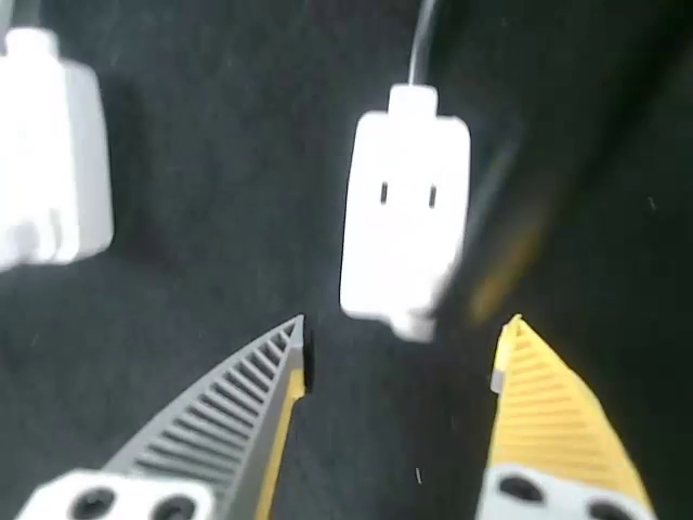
[INFO] distance from camera to the white outlet socket at <406, 211>: 12.0 cm
[INFO] pixel <194, 88> distance from viewpoint: 13.5 cm
[INFO] pixel <201, 391> depth from viewpoint: 9.8 cm
[INFO] pixel <166, 166> farther than pixel <155, 488> by: 6.8 cm
[INFO] pixel <648, 343> observed depth: 14.3 cm
[INFO] farther target (pixel <311, 466>, pixel <434, 27>): pixel <311, 466>
[INFO] estimated 3D distance, the white outlet socket at <406, 211> to pixel <648, 343>: 8.5 cm
